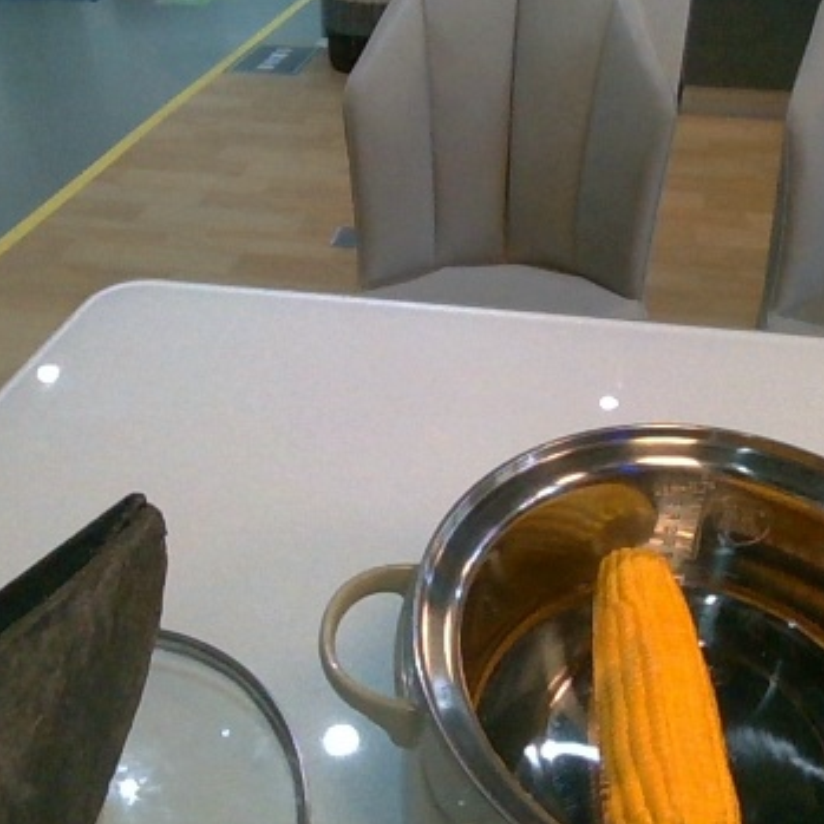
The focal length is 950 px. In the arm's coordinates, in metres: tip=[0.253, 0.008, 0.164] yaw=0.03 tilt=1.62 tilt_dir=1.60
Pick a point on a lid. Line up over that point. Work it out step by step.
Lid: pixel (216, 794)
Where the gripper would land: below the picture
Error right in the picture: about -0.115 m
Error up in the picture: about 0.220 m
Picture right, in the arm's axes = (cos(yaw), sin(yaw)) = (cos(0.03), sin(0.03)) = (1.000, 0.030)
Picture up, in the arm's axes = (-sin(yaw), cos(yaw)) = (-0.030, 1.000)
Move = error right * picture right + error up * picture up = -0.115 * (1.000, 0.030) + 0.220 * (-0.030, 1.000) = (-0.122, 0.217) m
New position = tip + move = (0.253, 0.008) + (-0.122, 0.217) = (0.131, 0.225) m
Length of the move = sqrt((-0.122)^2 + 0.217^2) = 0.249 m
Lined up already (within 0.02 m)? 0.249 >= 0.02, so no
